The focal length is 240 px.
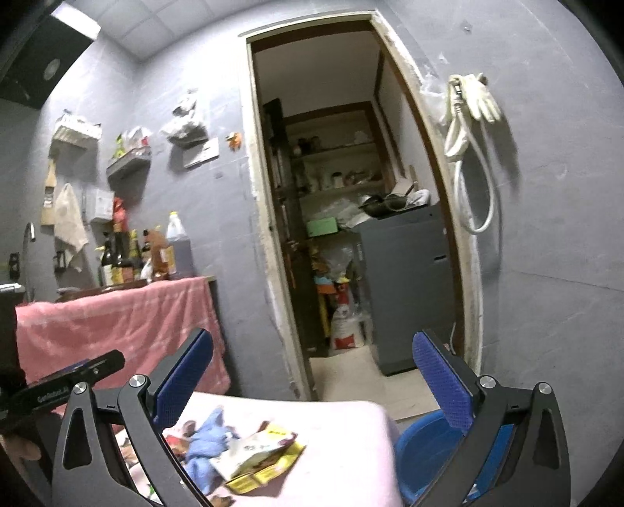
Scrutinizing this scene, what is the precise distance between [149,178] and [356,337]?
5.430ft

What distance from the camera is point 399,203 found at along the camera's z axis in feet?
4.288

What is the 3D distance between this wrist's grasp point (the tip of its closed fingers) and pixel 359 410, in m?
0.307

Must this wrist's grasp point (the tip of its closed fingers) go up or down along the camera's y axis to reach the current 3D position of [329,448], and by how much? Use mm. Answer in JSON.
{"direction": "down", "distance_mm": 223}

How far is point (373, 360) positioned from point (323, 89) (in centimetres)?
217.0

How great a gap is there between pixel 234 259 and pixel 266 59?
57.09 inches

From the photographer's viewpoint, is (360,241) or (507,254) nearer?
(507,254)

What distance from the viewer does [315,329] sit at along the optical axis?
1644 millimetres

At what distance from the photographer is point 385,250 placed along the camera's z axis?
1.137m

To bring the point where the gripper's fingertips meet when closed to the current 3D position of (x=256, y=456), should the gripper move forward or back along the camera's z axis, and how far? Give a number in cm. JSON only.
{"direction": "forward", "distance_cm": 8.4}

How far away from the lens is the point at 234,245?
2.787 ft

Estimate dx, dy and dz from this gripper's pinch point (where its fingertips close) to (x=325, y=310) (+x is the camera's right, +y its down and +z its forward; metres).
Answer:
(0.118, 0.338, 1.651)

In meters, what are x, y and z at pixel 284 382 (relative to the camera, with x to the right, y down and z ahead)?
(-0.096, 0.477, 0.849)

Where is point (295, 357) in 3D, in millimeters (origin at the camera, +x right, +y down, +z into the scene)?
(-52, 365, 853)

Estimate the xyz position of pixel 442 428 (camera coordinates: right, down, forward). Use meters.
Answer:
(0.286, 0.361, 0.360)

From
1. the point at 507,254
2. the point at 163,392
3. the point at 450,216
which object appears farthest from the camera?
the point at 450,216

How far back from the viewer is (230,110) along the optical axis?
32.68 inches

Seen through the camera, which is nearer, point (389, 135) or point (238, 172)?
point (238, 172)

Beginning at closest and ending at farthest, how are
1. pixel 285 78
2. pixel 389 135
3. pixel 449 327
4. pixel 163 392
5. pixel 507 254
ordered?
pixel 163 392
pixel 507 254
pixel 449 327
pixel 285 78
pixel 389 135

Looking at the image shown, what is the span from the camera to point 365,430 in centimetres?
27.9

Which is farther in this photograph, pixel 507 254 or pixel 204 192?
pixel 204 192

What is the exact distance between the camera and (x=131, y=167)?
85.7 cm

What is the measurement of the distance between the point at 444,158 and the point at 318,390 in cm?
128.8

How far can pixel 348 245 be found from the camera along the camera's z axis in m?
1.994

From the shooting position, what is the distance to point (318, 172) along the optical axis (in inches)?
82.46

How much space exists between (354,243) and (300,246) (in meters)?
0.411

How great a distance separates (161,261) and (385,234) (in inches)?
39.25
